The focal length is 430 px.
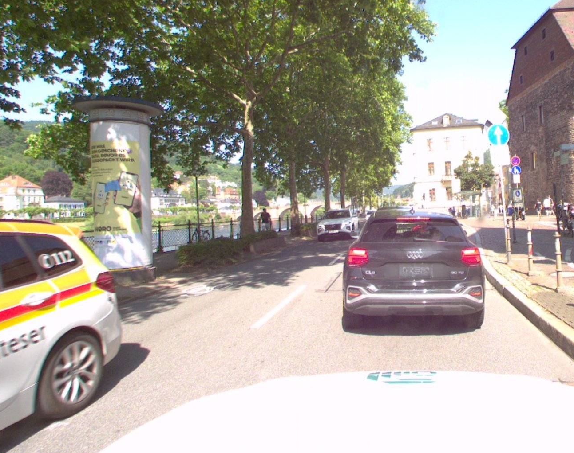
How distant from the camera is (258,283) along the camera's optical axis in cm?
985

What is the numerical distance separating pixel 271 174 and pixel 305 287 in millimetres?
31682

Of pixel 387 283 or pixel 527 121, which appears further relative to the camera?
pixel 527 121

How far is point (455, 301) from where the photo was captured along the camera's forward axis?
4.74 meters

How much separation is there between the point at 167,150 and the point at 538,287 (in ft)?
64.9

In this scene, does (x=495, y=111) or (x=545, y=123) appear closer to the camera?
(x=495, y=111)

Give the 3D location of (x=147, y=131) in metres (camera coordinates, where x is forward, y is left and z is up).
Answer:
(11.88, 3.28, 2.36)

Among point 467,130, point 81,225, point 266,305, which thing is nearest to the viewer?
point 81,225

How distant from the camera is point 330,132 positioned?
3608 cm

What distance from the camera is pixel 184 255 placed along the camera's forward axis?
13.6 meters

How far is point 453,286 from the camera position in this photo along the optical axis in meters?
4.68

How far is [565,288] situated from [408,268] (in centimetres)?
301

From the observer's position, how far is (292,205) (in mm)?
28331

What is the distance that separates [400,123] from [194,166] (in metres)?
22.6

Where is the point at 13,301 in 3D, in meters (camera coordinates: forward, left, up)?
(3.61, 1.81, -0.51)

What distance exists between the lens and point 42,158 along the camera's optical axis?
21279 mm

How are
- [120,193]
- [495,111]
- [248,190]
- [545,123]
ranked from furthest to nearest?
[545,123] > [248,190] > [120,193] > [495,111]

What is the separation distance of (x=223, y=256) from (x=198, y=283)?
155 inches

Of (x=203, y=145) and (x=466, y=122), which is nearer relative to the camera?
(x=203, y=145)

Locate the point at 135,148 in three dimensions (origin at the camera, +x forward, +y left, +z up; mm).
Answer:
(11352, 3376, 1851)

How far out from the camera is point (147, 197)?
11729 millimetres

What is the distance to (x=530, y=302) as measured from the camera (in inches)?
215

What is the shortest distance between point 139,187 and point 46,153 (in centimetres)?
1200
